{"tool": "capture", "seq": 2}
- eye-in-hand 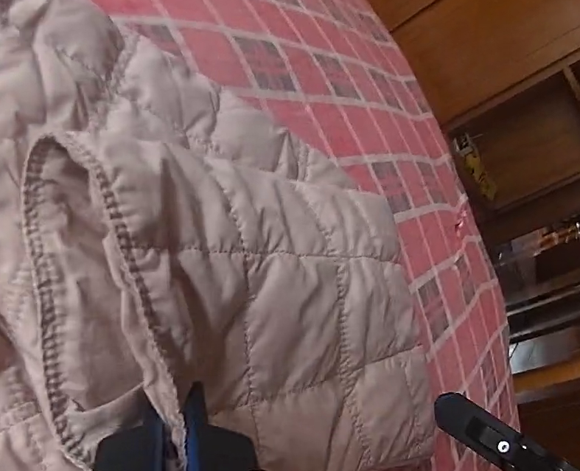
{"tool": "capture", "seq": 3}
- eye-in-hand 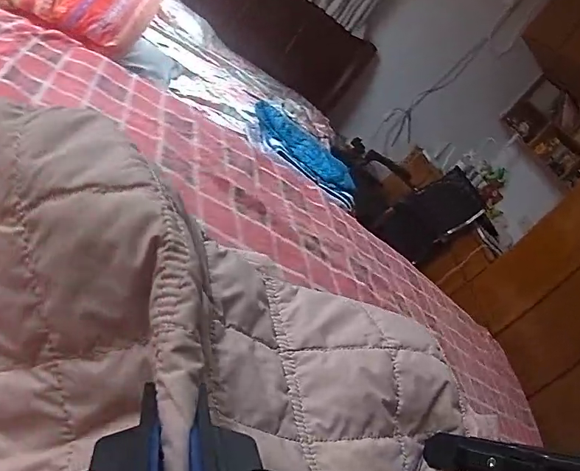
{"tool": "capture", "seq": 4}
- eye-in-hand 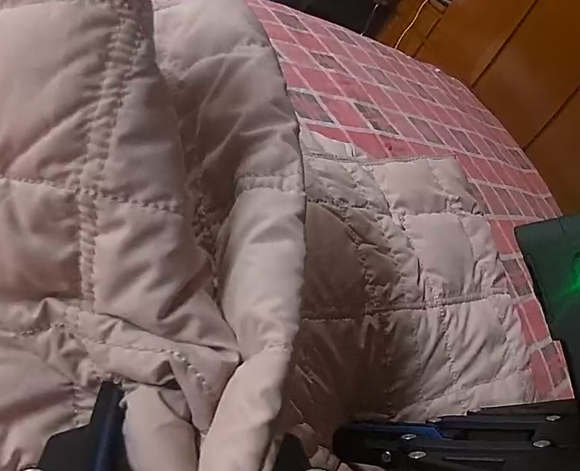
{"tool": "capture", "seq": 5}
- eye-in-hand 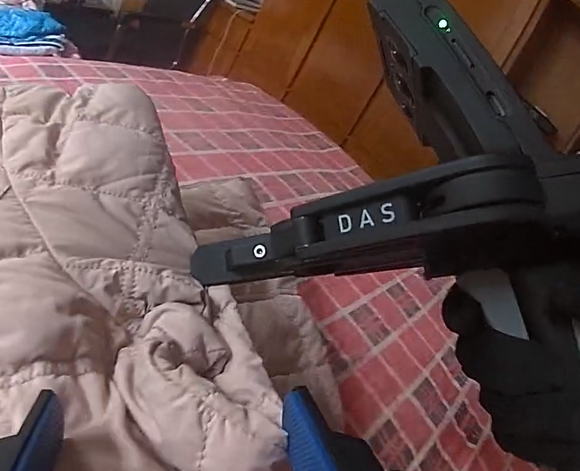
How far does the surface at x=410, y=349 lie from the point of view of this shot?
47.3 cm
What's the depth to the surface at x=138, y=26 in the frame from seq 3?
115.7 cm
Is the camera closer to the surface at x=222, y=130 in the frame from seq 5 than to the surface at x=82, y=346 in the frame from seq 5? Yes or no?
no
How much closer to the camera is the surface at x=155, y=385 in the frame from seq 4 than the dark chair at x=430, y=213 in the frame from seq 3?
236.8 cm
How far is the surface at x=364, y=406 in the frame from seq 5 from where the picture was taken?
37.3 cm
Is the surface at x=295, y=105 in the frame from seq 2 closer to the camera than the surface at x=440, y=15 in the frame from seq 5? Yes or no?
no
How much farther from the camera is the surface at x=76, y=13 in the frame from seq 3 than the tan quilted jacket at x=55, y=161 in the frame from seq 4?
86.5 cm
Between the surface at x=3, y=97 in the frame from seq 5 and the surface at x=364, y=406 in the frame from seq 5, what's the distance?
35.5 cm
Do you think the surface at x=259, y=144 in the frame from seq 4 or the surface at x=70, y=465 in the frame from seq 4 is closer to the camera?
the surface at x=70, y=465 in the frame from seq 4
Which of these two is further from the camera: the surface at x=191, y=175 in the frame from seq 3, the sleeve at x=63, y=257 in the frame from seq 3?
the surface at x=191, y=175 in the frame from seq 3
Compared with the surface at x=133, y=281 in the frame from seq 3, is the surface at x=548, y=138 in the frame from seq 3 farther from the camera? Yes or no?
yes
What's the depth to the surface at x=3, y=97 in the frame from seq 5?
20.2 cm
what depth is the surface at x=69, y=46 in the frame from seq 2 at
15.1 cm
